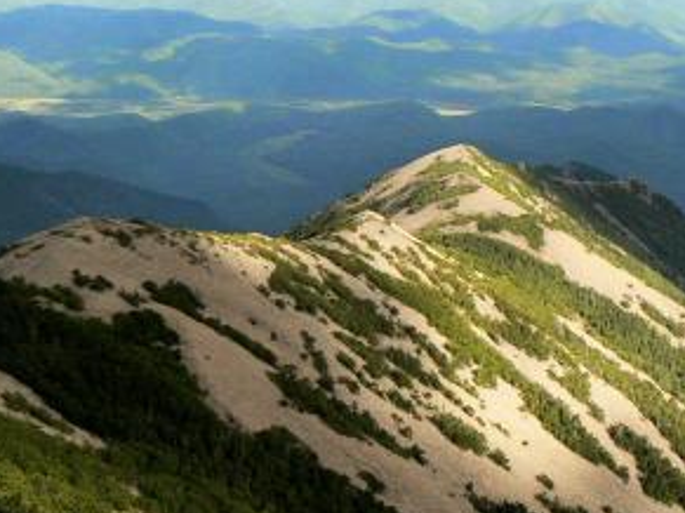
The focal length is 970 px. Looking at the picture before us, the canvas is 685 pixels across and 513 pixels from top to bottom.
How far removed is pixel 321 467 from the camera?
251ft

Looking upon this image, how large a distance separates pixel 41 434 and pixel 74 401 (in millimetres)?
8513

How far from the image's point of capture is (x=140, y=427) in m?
67.8

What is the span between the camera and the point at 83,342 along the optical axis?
250 ft

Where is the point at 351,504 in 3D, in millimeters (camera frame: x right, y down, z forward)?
(720, 19079, 72723)

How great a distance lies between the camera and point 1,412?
2328 inches

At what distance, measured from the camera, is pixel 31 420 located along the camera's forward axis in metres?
61.3

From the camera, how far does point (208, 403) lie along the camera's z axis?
7759cm

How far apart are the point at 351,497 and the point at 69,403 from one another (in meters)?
22.6

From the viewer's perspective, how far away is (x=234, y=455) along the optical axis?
7089 cm

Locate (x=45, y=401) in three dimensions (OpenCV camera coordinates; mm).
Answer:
(-19991, 9880, 65760)

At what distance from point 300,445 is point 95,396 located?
17.6 metres

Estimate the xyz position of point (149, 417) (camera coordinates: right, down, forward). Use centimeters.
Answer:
(-1392, 1174, 6985)

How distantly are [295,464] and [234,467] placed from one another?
22.9 feet

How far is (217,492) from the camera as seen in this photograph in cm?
6027

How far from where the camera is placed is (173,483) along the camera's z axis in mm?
58209
